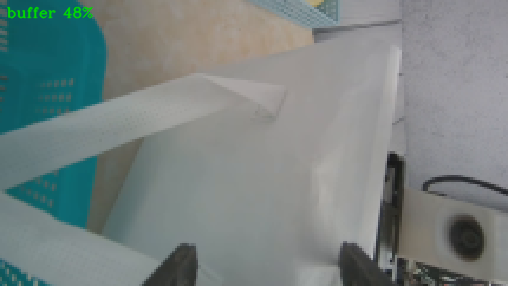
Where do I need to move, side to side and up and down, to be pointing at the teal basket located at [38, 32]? Left: 15.6 cm and up: 8.1 cm
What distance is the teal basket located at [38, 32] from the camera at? 14.4 cm
